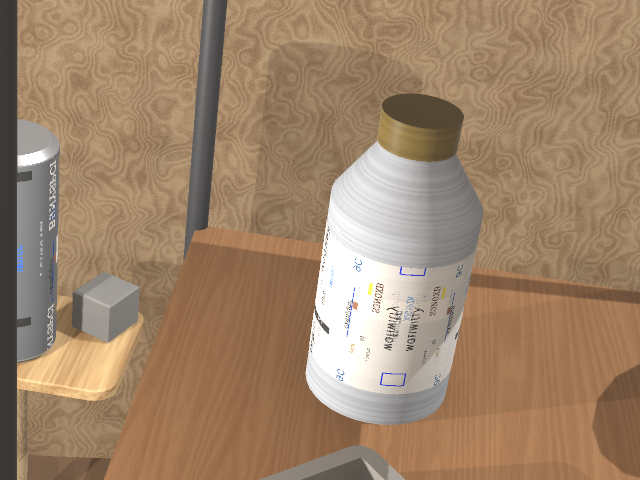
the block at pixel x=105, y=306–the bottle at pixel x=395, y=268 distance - 0.327 m.
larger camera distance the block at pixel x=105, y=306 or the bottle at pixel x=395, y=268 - The block.
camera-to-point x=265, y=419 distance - 0.494 m.
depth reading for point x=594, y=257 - 1.244 m.
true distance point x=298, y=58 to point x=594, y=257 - 0.359 m.
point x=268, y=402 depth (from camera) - 0.504 m.
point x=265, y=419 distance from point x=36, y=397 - 0.828 m.
